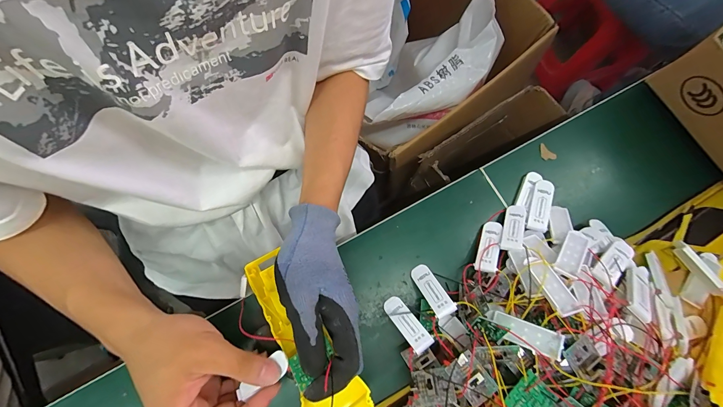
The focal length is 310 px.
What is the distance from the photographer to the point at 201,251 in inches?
15.07

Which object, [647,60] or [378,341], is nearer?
[378,341]

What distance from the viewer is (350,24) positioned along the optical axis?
29.2 cm

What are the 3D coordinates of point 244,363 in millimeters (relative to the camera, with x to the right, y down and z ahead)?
(-90, 123, 234)

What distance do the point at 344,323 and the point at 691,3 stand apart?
96.6 centimetres

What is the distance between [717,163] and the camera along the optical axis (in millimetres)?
338

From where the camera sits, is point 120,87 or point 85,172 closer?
point 120,87

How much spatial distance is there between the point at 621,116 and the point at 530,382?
0.348m

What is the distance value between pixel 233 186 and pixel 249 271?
0.318 feet

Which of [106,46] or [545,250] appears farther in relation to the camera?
[545,250]

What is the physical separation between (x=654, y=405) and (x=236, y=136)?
41.8 centimetres

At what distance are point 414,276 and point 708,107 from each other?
0.356m

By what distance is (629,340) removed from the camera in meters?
0.248

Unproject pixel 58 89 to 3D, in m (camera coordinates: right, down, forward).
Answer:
(-0.199, -0.075, 0.201)

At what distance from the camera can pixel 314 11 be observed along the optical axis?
0.257 m

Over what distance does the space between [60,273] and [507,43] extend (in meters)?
0.912

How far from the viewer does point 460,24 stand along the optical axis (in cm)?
74.9

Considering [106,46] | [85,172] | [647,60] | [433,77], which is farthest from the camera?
[647,60]

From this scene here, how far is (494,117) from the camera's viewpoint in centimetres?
62.5

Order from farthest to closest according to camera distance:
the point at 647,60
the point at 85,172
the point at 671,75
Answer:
the point at 647,60 → the point at 671,75 → the point at 85,172

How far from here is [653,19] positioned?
0.716 meters

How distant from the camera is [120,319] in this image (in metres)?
0.246

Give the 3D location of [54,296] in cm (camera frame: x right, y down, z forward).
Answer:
(-26.2, 7.9, 26.1)
